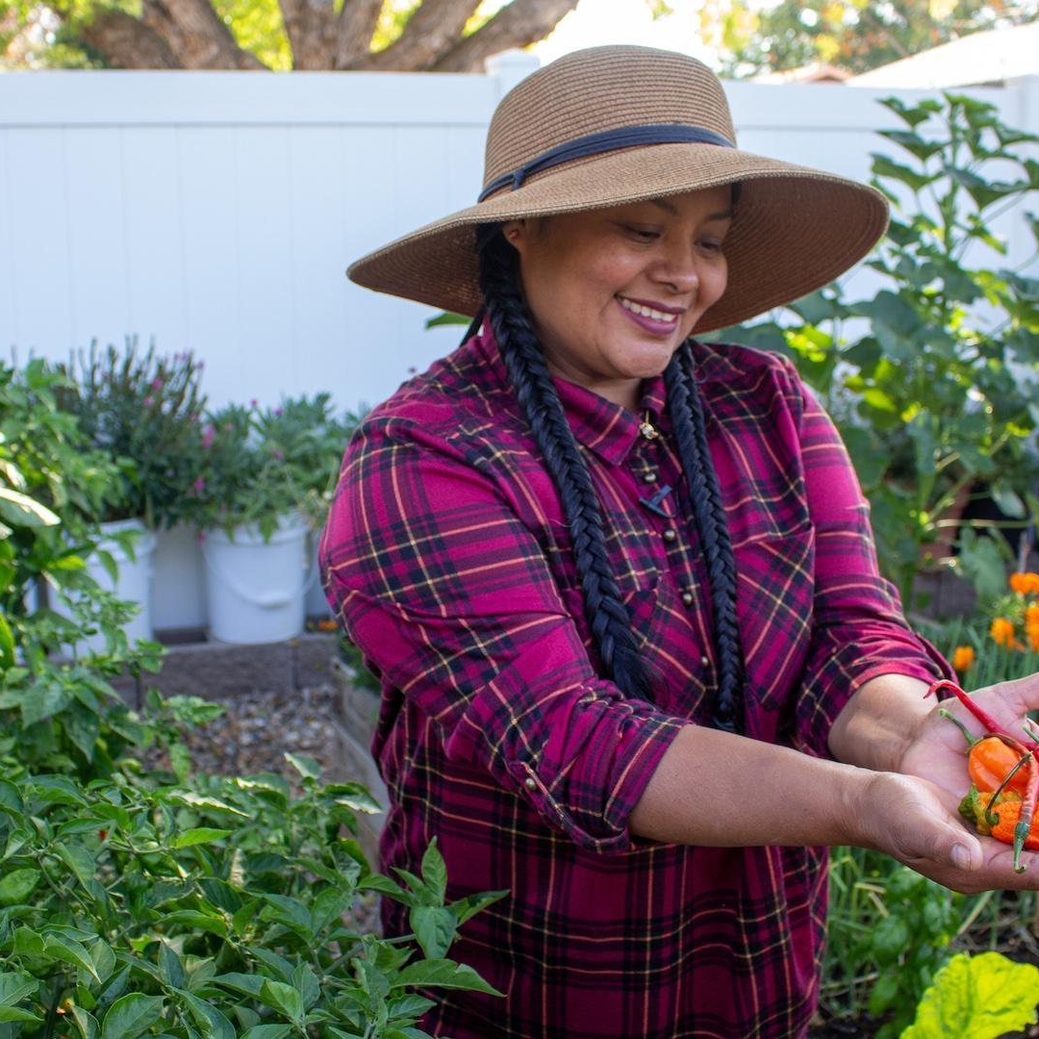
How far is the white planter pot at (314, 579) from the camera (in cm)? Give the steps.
Edges: (312, 530), (320, 618)
Actual span ≈ 36.0 cm
Span in pixels = √((320 − 312)² + (618 − 530)²) = 88 px
Focal length ≈ 1320 px
Depth = focal length × actual span / span in pixels = 1320 × 36.0 / 88 = 540.0 cm
